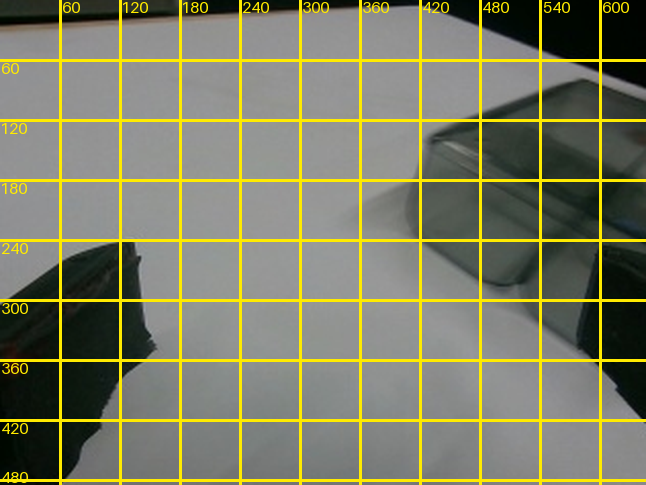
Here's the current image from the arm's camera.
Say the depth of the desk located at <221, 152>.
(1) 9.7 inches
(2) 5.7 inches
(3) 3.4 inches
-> 1
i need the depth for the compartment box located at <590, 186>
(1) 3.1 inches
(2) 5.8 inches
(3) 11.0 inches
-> 3
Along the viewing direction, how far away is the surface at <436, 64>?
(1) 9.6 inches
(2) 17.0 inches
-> 2
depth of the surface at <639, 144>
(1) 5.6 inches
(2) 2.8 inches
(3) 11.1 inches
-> 3
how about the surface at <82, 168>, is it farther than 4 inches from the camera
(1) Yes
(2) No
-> 1
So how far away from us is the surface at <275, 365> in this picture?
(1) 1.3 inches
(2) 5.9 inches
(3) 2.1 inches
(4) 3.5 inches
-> 2
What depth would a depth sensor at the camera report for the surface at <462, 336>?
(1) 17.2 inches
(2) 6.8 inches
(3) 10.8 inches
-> 2
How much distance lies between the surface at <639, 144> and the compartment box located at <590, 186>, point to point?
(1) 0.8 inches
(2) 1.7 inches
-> 2
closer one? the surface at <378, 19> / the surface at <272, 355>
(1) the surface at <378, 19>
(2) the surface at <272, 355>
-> 2
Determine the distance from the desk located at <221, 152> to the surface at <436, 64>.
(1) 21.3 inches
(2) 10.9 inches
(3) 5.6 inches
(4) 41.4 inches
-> 2
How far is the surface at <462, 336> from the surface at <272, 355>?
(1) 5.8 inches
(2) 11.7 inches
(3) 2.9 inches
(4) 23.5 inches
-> 3
